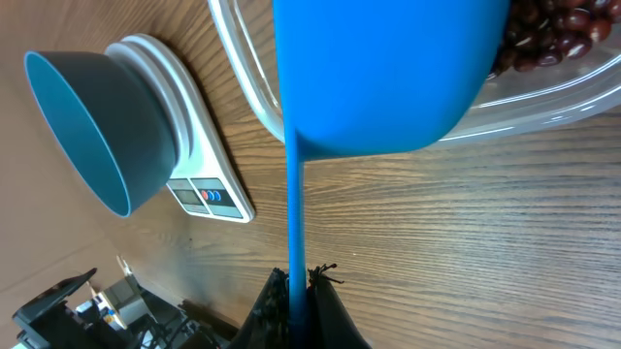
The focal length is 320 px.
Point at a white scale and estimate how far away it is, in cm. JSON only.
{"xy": [206, 188], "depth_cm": 36.3}
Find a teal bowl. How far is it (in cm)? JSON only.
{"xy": [102, 111], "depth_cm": 24.5}
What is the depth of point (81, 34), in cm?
44.5
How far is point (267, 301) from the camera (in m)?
0.070
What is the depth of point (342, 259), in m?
0.294
